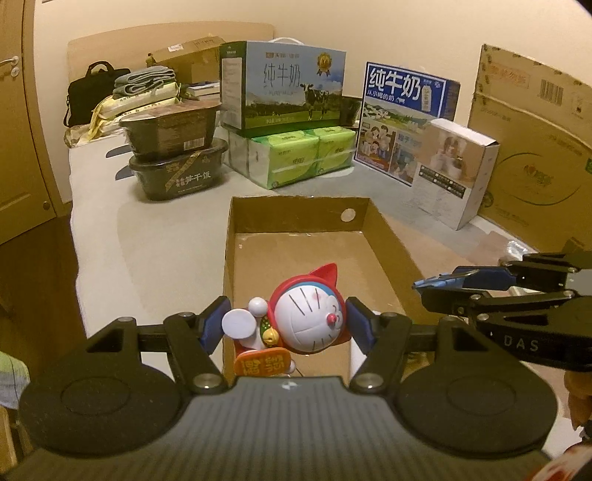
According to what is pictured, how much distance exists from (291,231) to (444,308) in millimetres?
283

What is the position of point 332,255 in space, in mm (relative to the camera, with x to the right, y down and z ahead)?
(62, 31, 389)

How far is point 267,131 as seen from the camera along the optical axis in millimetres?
541

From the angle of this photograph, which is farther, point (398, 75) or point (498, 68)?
point (398, 75)

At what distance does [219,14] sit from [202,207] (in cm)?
150.0

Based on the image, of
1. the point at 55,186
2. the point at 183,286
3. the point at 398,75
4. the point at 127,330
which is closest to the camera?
the point at 127,330

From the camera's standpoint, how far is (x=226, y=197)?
20.21 inches

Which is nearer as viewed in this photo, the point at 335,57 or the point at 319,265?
the point at 319,265

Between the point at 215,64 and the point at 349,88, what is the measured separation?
73.5 cm

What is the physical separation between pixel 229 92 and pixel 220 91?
1.82 inches

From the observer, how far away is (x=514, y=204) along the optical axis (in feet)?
1.48

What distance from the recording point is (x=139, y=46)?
1.02 m

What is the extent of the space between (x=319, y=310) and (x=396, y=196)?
1.649 feet

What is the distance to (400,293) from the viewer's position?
322mm

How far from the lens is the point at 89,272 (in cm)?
32.9

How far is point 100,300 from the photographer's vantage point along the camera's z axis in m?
0.29

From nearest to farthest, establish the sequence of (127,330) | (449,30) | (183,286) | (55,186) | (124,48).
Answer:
(127,330) → (183,286) → (449,30) → (124,48) → (55,186)

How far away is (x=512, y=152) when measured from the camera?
1.370ft

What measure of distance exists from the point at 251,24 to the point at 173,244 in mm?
1680

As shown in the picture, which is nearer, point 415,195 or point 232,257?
point 232,257

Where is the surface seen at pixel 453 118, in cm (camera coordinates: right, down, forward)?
(38.1, -26.8, 51.8)

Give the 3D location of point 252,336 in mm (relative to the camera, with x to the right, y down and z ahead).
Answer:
(-17, 48, 121)

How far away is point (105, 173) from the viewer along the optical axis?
59.4 cm
